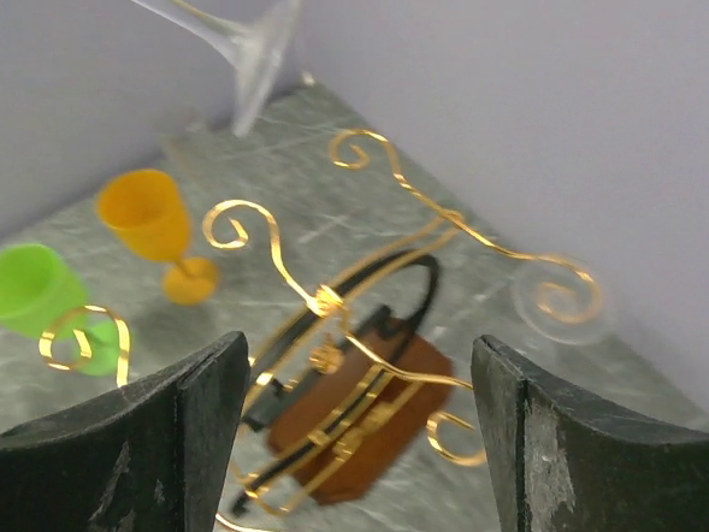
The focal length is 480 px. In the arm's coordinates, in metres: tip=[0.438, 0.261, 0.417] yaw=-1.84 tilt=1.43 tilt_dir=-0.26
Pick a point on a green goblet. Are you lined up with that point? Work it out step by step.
Green goblet: pixel (45, 295)
Where the gripper would land, going straight down: (388, 501)
Error right in the image ≈ -0.320 m
Error up in the image ≈ 0.155 m
Image right, in the arm's axes = (cos(yaw), sin(yaw)) = (cos(-1.84), sin(-1.84)) = (-0.266, -0.964)
Image up, in the arm's axes = (-sin(yaw), cos(yaw)) = (0.964, -0.266)
Move = error right * image right + error up * image up = -0.320 * (-0.266, -0.964) + 0.155 * (0.964, -0.266) = (0.235, 0.267) m
New position = tip + move = (0.438, 0.261) + (0.235, 0.267) = (0.673, 0.528) m
Distance to move = sqrt(0.235^2 + 0.267^2) = 0.356 m
Lined up (within 0.02 m)? 0.356 >= 0.02, so no
